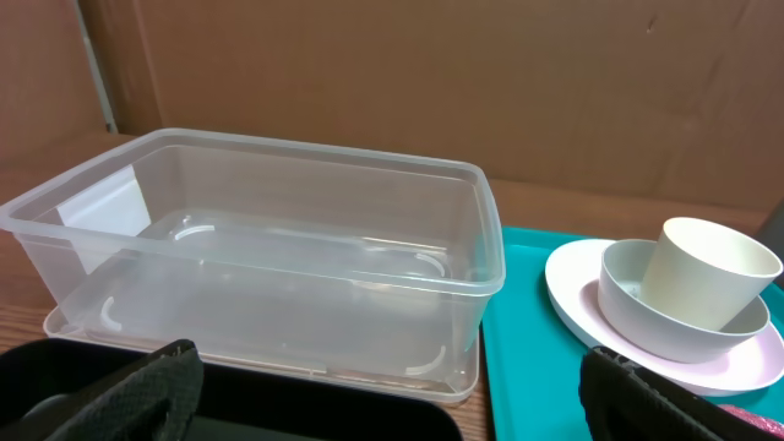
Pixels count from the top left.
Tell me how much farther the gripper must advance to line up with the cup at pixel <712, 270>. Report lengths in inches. ~6.5 in.
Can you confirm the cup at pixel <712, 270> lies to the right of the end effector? Yes.
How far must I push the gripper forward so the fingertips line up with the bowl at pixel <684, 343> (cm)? ~15.3 cm.
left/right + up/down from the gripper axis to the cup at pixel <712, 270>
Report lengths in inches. 8.9 in to the right, then 3.2 in down.
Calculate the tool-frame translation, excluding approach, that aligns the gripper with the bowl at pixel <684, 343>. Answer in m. 0.217 m to the right, then 0.139 m down.
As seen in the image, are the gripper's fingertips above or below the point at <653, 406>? Above.
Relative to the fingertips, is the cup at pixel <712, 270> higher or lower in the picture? Higher.
